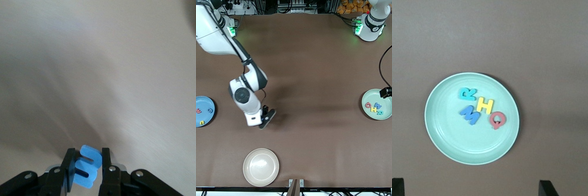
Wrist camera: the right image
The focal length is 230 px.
**What lateral offset do the fingertips have to make up to be aligned with the mint green plate near [449, 138]?**
To be in line with the mint green plate near [449, 138], the fingertips should slide 71 millimetres left.

**How far back from the lens is the mint green plate near [449, 138]?**
The estimated depth of the mint green plate near [449, 138] from the camera is 508 millimetres.

